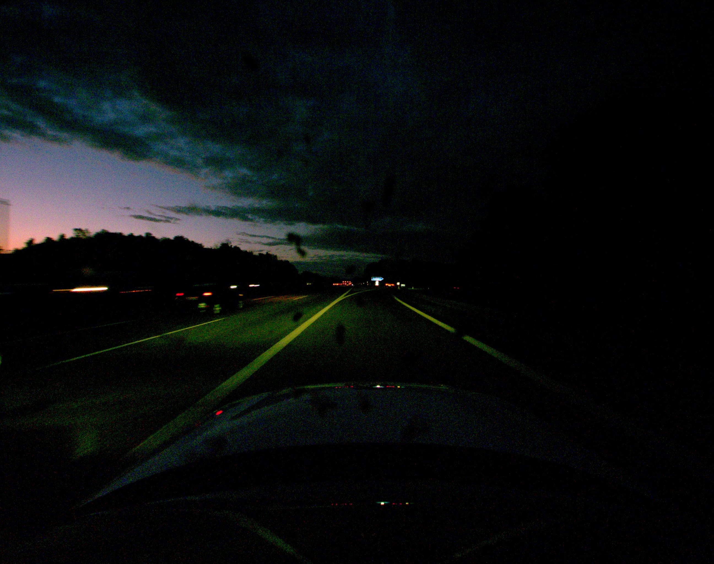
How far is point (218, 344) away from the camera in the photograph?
21.7 ft

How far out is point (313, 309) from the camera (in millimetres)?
14666

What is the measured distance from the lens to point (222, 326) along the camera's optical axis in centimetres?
926

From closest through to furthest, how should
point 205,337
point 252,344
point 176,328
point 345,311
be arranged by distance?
point 252,344 → point 205,337 → point 176,328 → point 345,311

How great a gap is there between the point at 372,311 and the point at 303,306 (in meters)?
4.85

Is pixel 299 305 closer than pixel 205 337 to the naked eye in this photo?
No

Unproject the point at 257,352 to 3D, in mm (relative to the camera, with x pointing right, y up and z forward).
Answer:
(-2222, -1518, 5699)

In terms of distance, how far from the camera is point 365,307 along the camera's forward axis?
14.9m

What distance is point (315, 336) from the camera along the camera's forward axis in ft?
23.7

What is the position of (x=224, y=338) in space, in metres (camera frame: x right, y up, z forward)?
(-3.69, -1.55, 7.17)

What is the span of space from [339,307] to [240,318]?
549 cm

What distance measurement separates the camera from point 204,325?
9556 mm

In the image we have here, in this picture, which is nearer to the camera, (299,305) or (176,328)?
(176,328)

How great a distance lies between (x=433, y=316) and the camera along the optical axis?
11405 millimetres

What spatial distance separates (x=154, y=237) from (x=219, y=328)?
3600 inches

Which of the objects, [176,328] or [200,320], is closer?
[176,328]

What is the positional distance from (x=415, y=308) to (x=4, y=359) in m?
13.7

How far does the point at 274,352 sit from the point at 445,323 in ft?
20.5

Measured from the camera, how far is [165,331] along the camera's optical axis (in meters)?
8.30

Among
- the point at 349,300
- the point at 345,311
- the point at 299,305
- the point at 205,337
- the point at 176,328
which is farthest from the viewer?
the point at 349,300

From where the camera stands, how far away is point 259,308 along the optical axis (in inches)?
594

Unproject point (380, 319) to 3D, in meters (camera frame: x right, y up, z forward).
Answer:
(0.74, -1.51, 10.46)

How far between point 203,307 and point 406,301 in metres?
13.4
